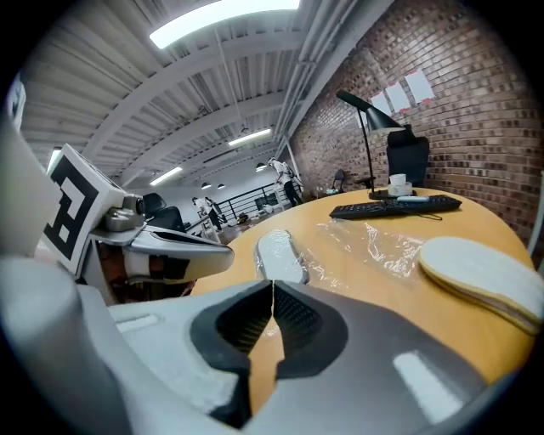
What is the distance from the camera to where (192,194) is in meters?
4.773

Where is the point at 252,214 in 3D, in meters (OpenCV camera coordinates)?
(-0.794, -0.097, 4.852)

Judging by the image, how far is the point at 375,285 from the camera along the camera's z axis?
6.35 inches

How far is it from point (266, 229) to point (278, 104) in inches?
127.50

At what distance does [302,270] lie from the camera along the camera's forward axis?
240 millimetres

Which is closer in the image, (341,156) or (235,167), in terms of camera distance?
(341,156)

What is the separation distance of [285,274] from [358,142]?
2336 millimetres

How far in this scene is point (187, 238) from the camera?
0.130 m

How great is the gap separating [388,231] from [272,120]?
4757 millimetres

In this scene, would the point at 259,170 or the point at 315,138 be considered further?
the point at 259,170

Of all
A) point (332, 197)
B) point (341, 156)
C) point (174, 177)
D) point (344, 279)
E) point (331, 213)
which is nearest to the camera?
point (344, 279)

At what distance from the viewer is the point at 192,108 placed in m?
1.919

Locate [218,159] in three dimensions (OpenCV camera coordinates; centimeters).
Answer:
(-215.7, -228.2, 457.1)

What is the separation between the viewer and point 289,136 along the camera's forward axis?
4.366 m

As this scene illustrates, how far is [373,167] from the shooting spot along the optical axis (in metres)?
1.570

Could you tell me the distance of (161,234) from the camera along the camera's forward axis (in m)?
0.114

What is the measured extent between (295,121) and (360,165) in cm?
274.3
